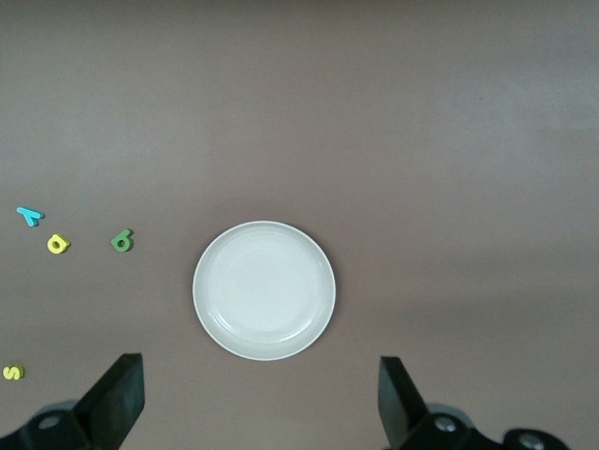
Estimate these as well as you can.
please estimate depth for the spot at <496, 200>
Use mm. Digits only.
Answer:
561
Given 300 millimetres, is the spot at <446, 201> nearer the camera than that? True or false?
Answer:
false
The spot at <181, 260> is how far from the camera? Use mm. Digits only.
Answer:
575
Estimate depth: the spot at <55, 58>. Use mm. Digits only.
Answer:
546
